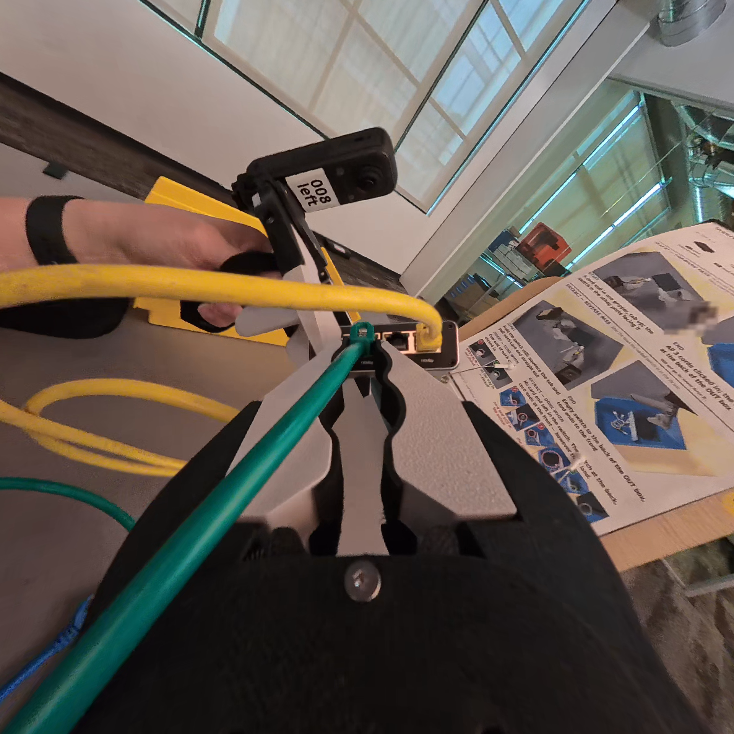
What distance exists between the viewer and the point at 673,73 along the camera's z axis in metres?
2.185

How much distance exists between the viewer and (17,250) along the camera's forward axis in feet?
0.641

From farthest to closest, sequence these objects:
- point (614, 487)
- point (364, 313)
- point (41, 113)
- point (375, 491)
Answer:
point (41, 113) > point (364, 313) > point (375, 491) > point (614, 487)

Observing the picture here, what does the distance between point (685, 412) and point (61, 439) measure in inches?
19.72

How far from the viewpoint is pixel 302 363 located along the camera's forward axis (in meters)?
0.253

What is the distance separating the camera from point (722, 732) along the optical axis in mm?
1692

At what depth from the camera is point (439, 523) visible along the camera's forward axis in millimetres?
65

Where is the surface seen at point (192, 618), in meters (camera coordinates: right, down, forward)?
(-0.026, 0.038, 0.046)

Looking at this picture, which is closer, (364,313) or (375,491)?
(375,491)

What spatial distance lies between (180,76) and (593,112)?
10.711ft

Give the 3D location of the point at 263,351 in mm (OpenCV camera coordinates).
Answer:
(-160, -25, 477)

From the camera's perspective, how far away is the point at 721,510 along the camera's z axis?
0.283 meters

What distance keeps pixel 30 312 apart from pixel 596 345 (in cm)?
61.3

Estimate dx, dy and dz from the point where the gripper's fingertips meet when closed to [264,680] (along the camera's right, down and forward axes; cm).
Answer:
(-1.2, 5.3, -11.3)

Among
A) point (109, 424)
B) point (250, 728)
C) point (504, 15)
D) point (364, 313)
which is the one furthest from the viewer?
point (504, 15)

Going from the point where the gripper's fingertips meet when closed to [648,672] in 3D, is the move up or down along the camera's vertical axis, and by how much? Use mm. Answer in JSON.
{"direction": "down", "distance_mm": 55}

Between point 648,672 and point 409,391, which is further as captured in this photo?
point 409,391

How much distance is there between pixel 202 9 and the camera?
1.812m

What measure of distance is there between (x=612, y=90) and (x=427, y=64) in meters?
1.608

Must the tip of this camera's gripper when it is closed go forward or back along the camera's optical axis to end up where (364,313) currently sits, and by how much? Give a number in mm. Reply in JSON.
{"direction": "forward", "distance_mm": 487}

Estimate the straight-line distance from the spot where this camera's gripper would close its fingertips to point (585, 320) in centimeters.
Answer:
37.9

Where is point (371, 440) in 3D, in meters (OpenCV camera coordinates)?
(0.006, 0.117, 0.486)

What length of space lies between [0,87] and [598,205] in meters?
5.742

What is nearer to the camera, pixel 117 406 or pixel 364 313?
pixel 117 406

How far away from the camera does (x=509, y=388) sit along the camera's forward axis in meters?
0.417

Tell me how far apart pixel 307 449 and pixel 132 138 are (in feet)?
9.778

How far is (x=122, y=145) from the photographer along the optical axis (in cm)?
206.0
